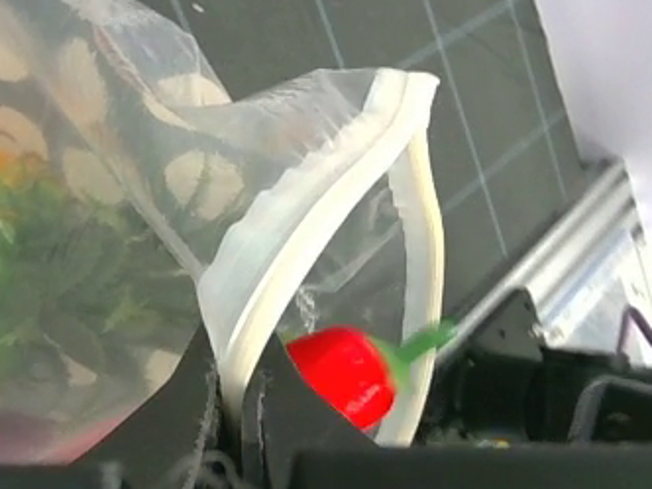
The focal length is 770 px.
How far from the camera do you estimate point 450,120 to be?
0.578 meters

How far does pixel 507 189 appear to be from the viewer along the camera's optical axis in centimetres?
63.0

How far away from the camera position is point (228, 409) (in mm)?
100

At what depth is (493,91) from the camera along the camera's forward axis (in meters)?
0.618

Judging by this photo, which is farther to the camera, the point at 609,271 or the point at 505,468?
the point at 609,271

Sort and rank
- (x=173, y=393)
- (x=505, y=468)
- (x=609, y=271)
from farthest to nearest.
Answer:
1. (x=609, y=271)
2. (x=173, y=393)
3. (x=505, y=468)

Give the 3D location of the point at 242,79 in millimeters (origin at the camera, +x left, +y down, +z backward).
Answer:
(48, -95, -441)

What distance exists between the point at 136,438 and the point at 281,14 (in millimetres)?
408

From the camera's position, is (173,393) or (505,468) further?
(173,393)

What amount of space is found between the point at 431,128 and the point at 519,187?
121 millimetres

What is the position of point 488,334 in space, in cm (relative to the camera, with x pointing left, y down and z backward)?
(-12.0, 6.8, -59.2)

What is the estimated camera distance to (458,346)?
57.4 cm

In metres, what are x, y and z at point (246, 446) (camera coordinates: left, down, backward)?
(0.009, 0.023, -0.087)

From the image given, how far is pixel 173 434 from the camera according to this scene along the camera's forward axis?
8.8 cm

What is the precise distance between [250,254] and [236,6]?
34.6 cm

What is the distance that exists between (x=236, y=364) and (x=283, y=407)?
0.017m

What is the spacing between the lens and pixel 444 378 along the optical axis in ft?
1.828

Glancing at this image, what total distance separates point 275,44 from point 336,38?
0.053 m

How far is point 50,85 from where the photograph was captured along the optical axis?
33.6 cm

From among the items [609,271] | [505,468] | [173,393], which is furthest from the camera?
[609,271]

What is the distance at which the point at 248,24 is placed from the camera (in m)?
0.443
